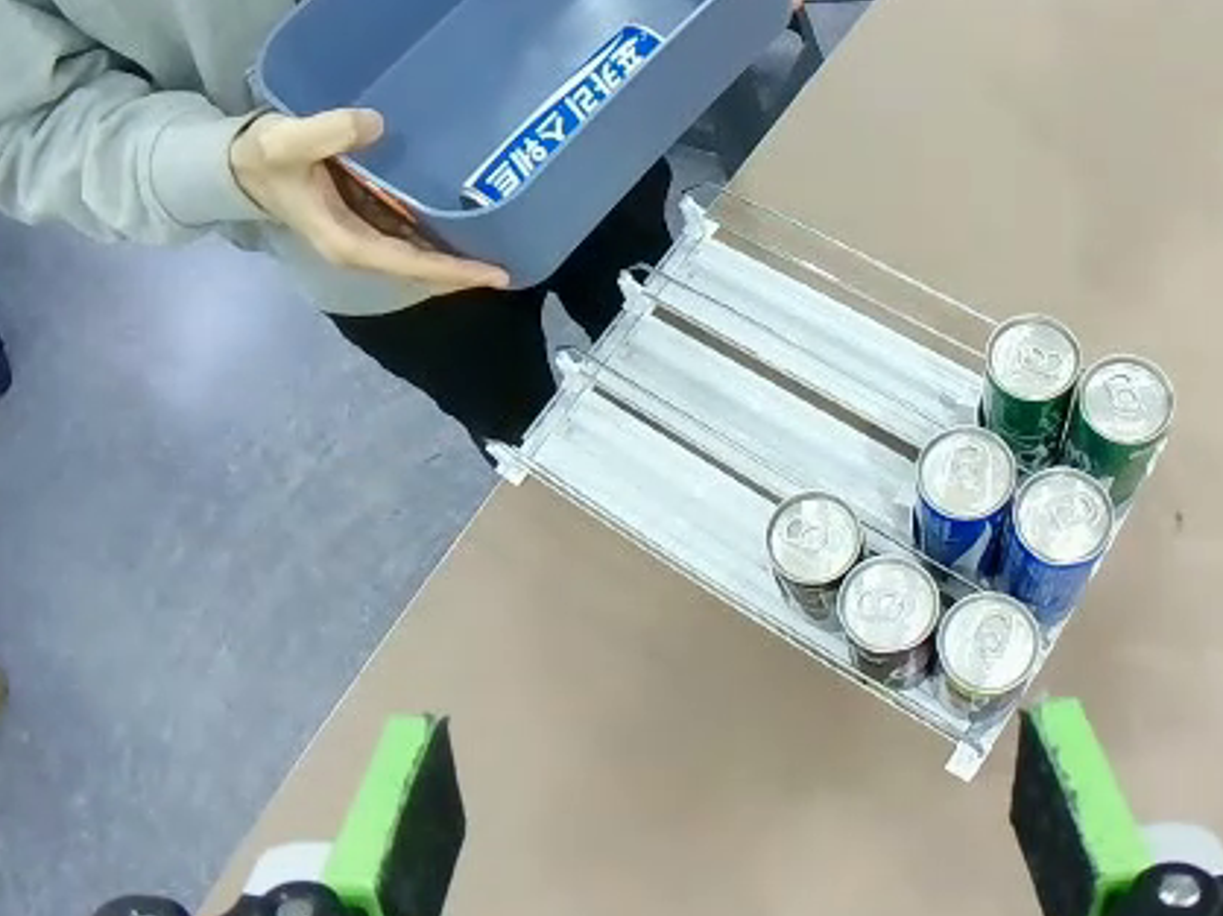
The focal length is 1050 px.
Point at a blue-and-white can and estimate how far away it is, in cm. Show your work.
Position in the image: (1057, 539)
Edge pixels: (1010, 520), (1093, 564)
Span in pixels = sqrt((1093 - 1010)^2 + (564 - 520)^2) = 94 px
True span ≈ 4.8 cm
Depth = focal length * true span / span in pixels = 1050 * 4.8 / 94 = 53.6 cm
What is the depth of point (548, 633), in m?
0.674
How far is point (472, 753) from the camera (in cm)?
64.7
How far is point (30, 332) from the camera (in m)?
2.091
